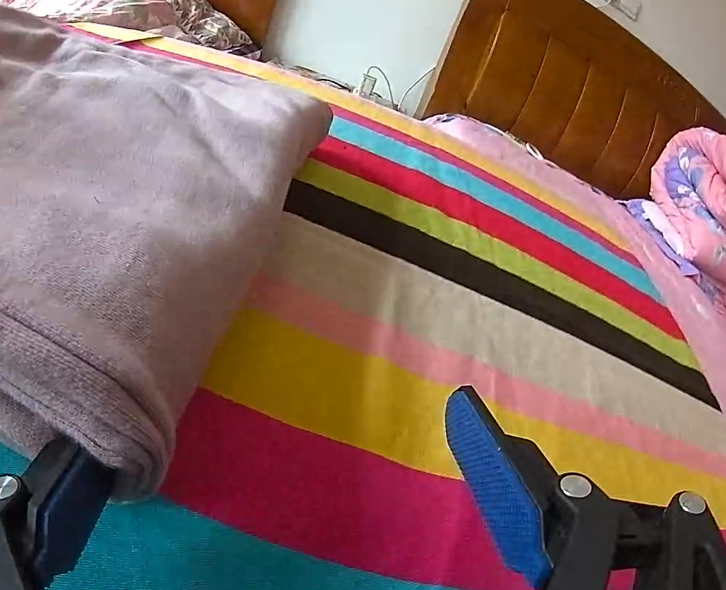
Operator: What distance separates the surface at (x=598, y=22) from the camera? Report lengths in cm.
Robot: 120.7 centimeters
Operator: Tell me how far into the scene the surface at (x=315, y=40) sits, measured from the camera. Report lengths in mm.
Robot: 1430 millimeters
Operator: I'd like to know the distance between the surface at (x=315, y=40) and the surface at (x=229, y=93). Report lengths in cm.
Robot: 143.0 centimeters
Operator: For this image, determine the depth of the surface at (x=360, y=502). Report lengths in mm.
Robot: 143 millimeters
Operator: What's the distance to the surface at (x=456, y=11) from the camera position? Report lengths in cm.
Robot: 132.6 centimeters
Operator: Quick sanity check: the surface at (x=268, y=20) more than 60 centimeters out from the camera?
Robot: yes
